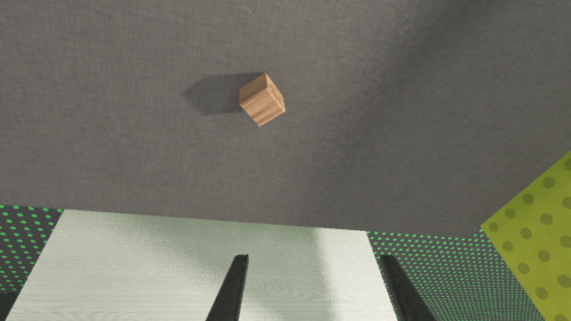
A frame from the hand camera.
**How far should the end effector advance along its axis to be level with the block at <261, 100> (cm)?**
About 15.0 centimetres.

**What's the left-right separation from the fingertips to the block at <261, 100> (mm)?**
Left 38 millimetres.

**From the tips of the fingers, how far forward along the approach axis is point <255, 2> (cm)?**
About 15.7 centimetres.

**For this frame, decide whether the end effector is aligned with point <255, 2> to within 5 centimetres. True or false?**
False.

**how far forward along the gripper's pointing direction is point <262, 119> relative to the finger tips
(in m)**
About 0.156 metres.

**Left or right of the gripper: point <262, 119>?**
Left.

